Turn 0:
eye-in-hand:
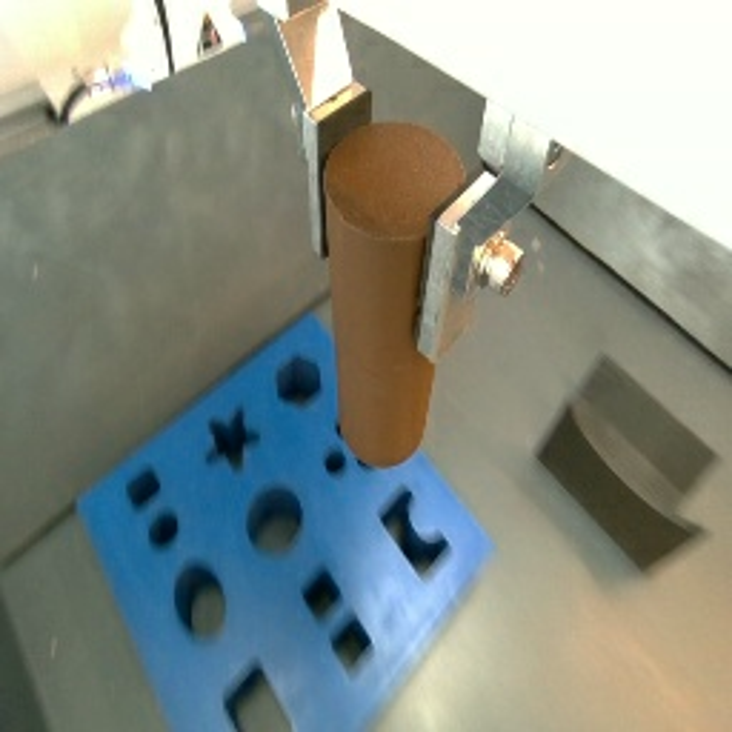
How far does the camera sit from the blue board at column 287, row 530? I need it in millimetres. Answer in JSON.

{"estimate_mm": 381}

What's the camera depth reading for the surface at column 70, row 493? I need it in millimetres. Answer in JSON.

{"estimate_mm": 381}

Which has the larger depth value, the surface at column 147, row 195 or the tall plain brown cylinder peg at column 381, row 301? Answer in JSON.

{"estimate": "surface at column 147, row 195"}

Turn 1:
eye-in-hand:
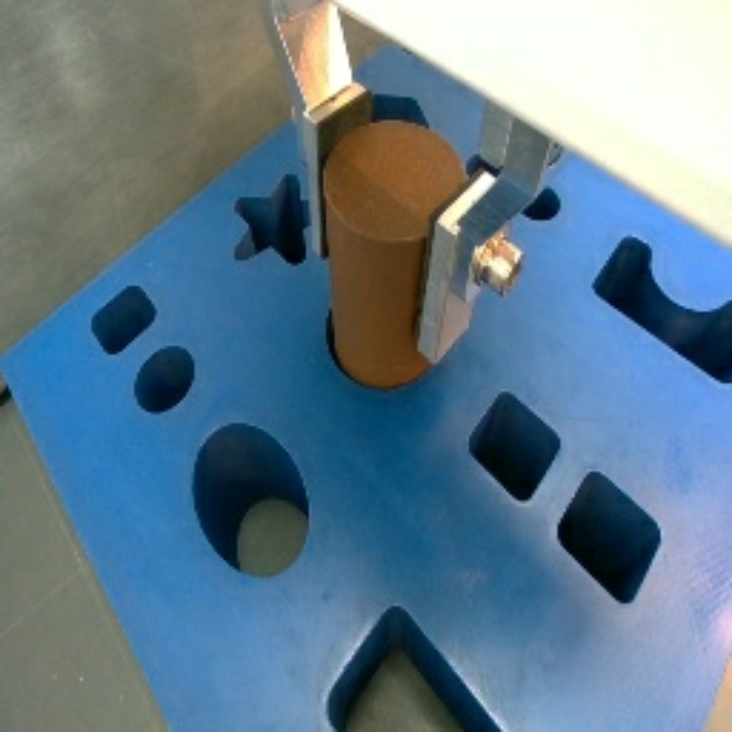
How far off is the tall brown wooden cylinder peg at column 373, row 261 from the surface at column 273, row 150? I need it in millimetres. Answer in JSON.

{"estimate_mm": 122}

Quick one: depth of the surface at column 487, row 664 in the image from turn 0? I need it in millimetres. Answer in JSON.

{"estimate_mm": 350}

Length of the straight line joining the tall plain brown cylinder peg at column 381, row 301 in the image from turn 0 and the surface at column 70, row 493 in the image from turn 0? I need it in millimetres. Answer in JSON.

{"estimate_mm": 367}

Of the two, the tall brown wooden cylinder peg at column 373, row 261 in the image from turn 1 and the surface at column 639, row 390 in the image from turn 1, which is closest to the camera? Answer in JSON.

{"estimate": "tall brown wooden cylinder peg at column 373, row 261 in the image from turn 1"}

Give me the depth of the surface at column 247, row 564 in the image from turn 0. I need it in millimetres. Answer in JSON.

{"estimate_mm": 325}

